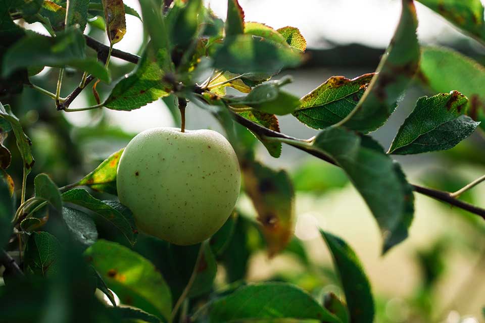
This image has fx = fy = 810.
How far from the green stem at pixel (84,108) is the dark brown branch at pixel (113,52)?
1.6 inches
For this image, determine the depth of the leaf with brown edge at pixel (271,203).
17.5 inches
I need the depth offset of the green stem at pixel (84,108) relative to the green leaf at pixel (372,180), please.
3.9 inches
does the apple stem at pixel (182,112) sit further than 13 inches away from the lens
yep
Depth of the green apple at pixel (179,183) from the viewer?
18.4 inches
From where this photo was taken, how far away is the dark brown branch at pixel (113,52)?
19.2 inches
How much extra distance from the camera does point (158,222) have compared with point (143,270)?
2.5 inches
